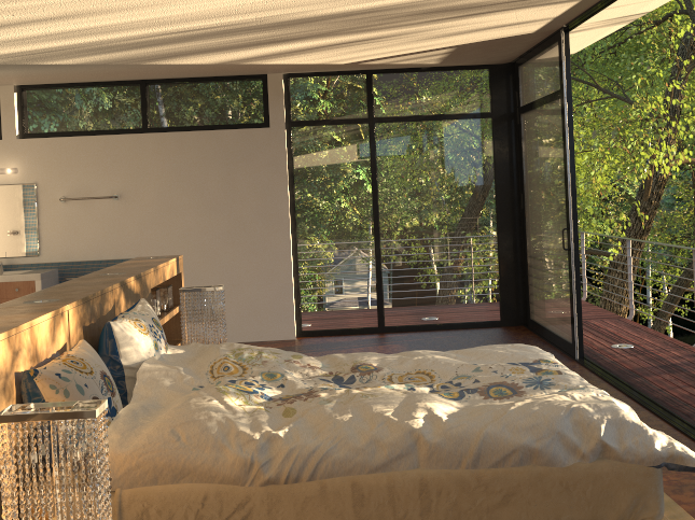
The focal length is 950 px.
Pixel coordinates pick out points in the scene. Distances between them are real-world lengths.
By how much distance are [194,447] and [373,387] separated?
837 mm

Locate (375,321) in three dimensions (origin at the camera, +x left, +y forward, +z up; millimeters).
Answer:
(-264, 9033, -576)

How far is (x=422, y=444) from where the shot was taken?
3053mm

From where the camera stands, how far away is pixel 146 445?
3.04 metres

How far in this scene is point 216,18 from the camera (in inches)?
161

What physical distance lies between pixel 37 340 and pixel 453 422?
1.42 meters

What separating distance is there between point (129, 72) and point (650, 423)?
393 cm

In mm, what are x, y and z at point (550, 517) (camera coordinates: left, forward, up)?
(-632, 3018, -802)

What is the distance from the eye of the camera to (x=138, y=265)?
5.68 metres

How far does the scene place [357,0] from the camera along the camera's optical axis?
433 cm

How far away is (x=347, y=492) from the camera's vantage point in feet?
9.83

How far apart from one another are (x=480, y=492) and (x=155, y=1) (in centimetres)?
211

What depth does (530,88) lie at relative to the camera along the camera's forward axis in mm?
8154

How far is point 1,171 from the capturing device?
8.63 meters

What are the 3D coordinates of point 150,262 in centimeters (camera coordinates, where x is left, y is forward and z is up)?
(122, 592, -1)

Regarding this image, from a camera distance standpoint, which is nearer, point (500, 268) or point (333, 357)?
point (333, 357)

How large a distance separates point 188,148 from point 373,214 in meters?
1.83

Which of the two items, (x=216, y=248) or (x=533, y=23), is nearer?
(x=533, y=23)

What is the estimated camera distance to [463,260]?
29.6 feet

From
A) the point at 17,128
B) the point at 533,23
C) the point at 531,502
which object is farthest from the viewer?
the point at 17,128

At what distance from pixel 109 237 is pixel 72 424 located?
672cm

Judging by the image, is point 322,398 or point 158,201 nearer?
point 322,398

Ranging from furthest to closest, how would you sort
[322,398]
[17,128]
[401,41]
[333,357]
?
[17,128], [401,41], [333,357], [322,398]
